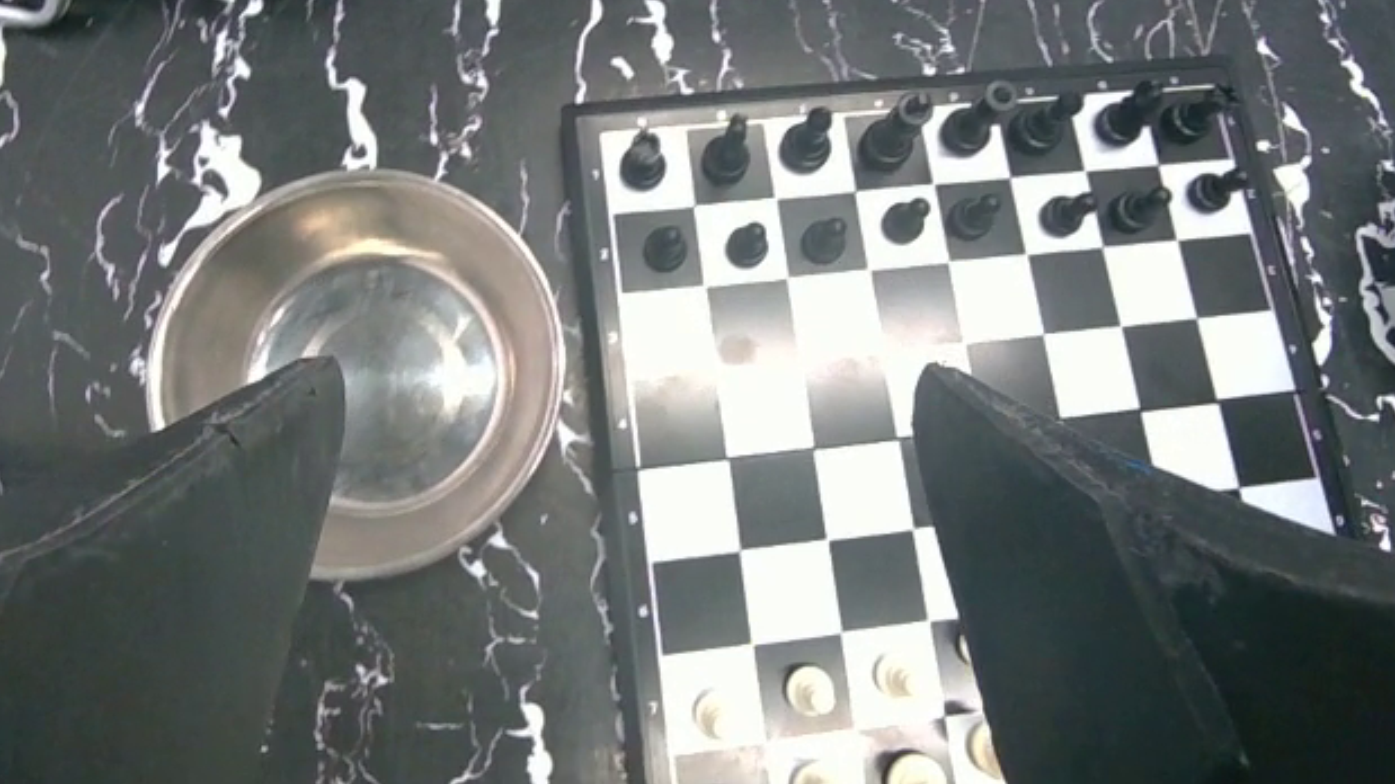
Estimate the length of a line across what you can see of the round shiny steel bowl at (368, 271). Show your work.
Actual span ≈ 13.8 cm
Edges: (223, 224), (514, 497)
Span in pixels = sqrt((514 - 223)^2 + (497 - 224)^2) = 399 px
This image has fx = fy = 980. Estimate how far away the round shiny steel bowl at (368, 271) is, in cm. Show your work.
Depth = focal length * actual span / span in pixels = 980 * 13.8 / 399 = 33.9 cm
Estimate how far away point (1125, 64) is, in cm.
40.3
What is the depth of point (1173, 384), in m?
0.369
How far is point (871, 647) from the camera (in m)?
0.339
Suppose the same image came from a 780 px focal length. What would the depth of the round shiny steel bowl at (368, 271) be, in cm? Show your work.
Depth = focal length * actual span / span in pixels = 780 * 13.8 / 399 = 27.0 cm
